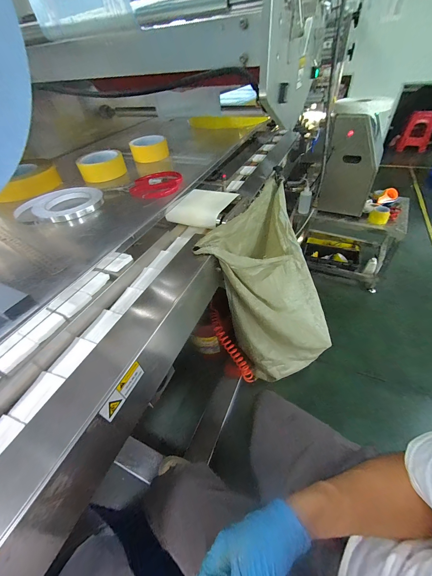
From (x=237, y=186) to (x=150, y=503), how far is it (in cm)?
113.1

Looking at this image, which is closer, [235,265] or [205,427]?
[235,265]

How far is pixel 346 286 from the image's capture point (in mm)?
1726

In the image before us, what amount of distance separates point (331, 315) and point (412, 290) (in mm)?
532

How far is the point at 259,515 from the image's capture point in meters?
0.304

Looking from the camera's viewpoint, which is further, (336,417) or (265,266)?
(336,417)

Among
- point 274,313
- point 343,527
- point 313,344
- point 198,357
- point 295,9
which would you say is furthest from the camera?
point 198,357

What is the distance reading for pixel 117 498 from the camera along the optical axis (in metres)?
0.965

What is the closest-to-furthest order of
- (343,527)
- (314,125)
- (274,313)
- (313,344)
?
1. (343,527)
2. (274,313)
3. (313,344)
4. (314,125)

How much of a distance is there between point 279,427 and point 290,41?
0.823m

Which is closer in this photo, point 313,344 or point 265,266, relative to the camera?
point 265,266

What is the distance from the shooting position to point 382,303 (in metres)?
1.599

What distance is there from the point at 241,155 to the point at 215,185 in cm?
79.8

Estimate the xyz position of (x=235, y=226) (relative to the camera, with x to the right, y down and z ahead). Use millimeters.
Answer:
(69, -216, 839)

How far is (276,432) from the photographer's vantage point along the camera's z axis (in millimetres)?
646

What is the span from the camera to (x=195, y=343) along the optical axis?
1.284 metres

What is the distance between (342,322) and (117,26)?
1.749 metres

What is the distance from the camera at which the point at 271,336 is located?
3.281 ft

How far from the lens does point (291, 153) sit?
1.468m

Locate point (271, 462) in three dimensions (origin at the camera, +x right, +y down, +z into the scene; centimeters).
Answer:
(13.7, 43.0, 59.1)

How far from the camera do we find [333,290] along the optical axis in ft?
5.720

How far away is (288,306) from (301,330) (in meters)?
0.159

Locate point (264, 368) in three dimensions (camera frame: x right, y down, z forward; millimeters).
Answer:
(226, 374, 1119)
